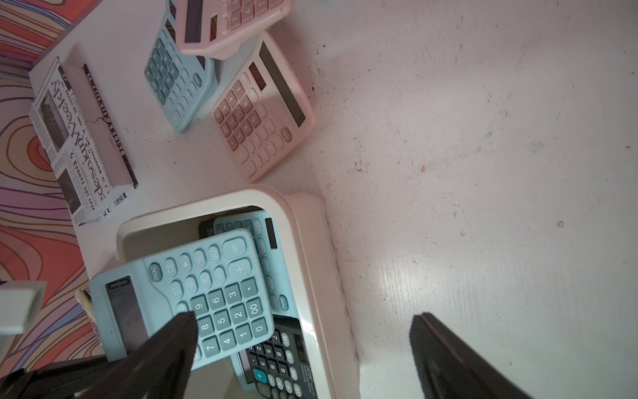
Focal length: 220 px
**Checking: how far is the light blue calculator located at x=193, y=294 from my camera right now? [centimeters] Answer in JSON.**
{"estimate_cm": 23.6}

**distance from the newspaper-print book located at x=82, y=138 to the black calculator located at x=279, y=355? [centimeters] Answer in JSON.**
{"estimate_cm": 49.8}

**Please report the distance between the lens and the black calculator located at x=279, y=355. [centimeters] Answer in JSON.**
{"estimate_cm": 28.8}

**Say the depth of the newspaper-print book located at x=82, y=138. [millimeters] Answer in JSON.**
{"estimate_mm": 414}

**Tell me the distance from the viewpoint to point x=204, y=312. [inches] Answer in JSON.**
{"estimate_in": 9.4}

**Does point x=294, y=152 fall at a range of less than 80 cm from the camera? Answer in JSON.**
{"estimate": true}

